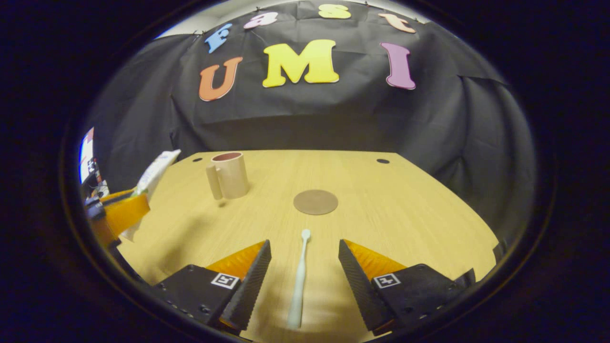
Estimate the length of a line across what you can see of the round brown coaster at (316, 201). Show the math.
Physical span ≈ 9.2 cm
Edges: (293, 202), (337, 202)
Span in the image = 337 - 293 = 44 px
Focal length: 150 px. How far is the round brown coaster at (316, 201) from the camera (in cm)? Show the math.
Distance = focal length × physical span / span in the image = 150 × 9.2 / 44 = 31.4 cm
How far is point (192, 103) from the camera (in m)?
0.652
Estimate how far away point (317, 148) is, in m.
0.700
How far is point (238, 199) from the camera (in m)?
0.321
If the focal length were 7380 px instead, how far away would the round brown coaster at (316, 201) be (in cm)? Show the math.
Distance = focal length × physical span / span in the image = 7380 × 9.2 / 44 = 1543.1 cm
